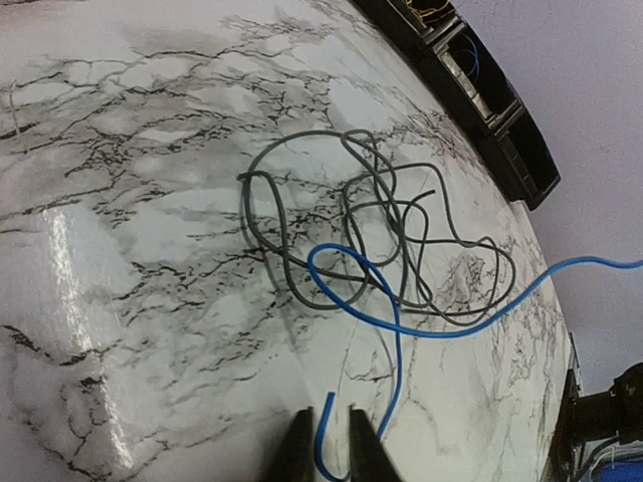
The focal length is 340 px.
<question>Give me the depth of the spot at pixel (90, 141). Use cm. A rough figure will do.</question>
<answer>8</answer>
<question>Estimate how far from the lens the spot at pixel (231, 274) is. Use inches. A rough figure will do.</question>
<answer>4</answer>
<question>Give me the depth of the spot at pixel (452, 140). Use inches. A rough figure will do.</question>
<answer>13</answer>
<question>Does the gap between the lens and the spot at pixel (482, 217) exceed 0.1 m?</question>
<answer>Yep</answer>
